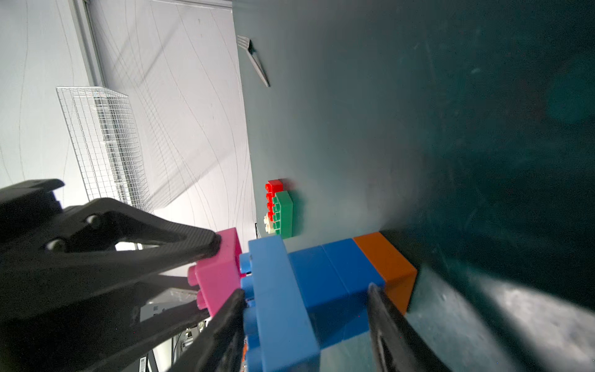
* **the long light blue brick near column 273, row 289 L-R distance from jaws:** left 1.0 centimeters
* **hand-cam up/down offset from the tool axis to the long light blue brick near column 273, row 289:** up 1.6 centimeters
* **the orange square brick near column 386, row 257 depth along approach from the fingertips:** 1.8 centimeters
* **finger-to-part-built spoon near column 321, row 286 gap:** 1.3 centimeters
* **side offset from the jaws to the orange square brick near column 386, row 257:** right 4.4 centimeters
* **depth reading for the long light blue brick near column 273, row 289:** 8.3 centimeters
